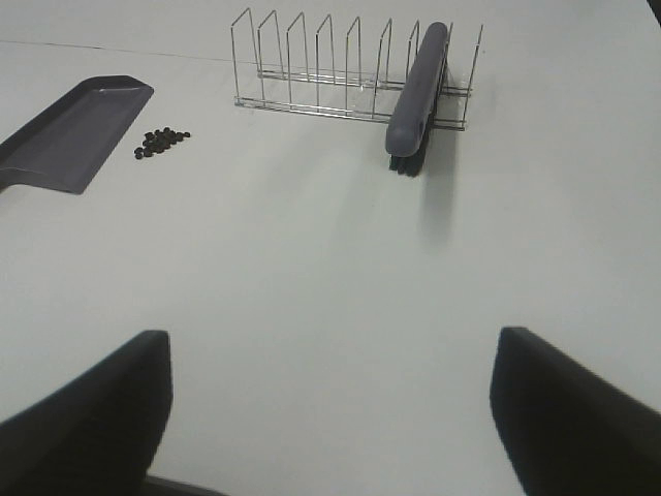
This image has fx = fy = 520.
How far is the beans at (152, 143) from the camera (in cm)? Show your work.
True size ≈ 6.1 cm
Edges: (134, 150), (184, 132)
Apparent size = √((184 - 134)² + (150 - 132)²) = 53 px
Depth = focal length × true size / apparent size = 520 × 6.1 / 53 = 59.8 cm
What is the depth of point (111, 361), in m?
0.099
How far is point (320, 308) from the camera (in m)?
0.444
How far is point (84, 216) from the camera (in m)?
0.524
